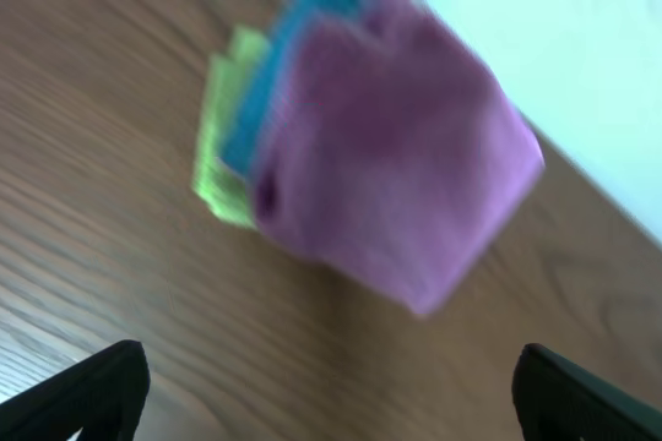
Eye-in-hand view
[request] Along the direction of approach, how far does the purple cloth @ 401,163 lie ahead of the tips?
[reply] 136 mm
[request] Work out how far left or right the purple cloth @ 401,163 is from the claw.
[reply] Right 41 mm
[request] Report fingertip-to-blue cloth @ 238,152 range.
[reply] 133 mm
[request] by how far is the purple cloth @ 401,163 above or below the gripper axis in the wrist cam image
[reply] Up 6 mm
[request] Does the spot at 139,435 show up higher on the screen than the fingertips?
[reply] No
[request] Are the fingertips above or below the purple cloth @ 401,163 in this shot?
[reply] Below
